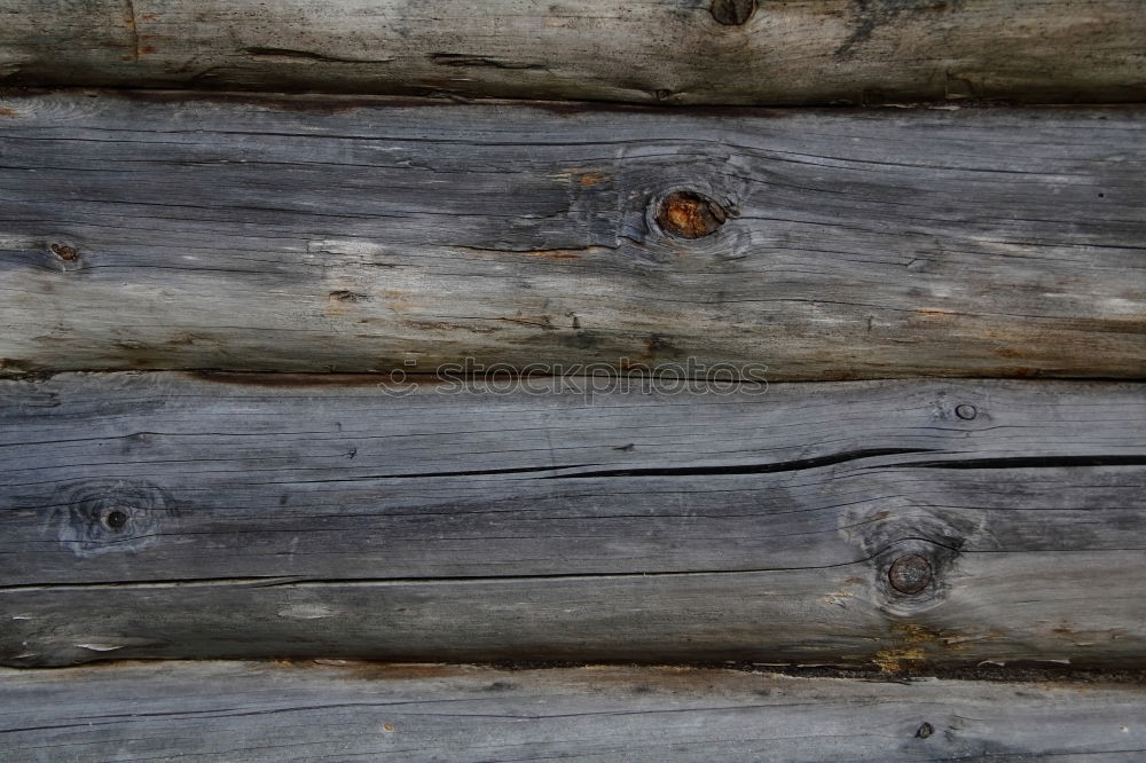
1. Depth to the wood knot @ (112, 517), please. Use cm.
69.8 centimeters
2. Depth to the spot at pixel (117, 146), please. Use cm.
67.1 centimeters
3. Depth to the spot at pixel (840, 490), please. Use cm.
69.1 centimeters
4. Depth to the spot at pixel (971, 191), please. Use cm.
67.1 centimeters
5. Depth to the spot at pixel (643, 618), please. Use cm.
71.5 centimeters
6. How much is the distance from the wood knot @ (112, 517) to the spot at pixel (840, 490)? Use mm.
508 millimeters
